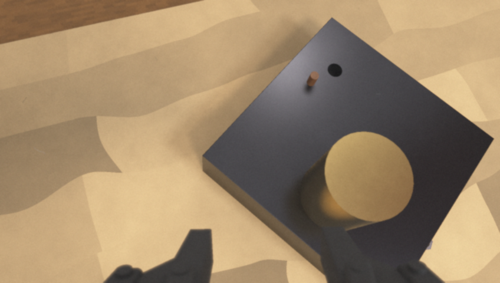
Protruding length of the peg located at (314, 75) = 0.012 meters
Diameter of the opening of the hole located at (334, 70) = 0.013 meters
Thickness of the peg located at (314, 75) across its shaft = 0.007 meters
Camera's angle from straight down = 20°
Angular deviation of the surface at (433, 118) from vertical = 90°
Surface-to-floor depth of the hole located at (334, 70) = 0.010 meters
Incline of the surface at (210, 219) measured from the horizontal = 0°
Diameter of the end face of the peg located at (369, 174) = 0.055 meters
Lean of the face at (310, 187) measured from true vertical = 0°
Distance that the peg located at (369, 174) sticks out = 0.064 meters
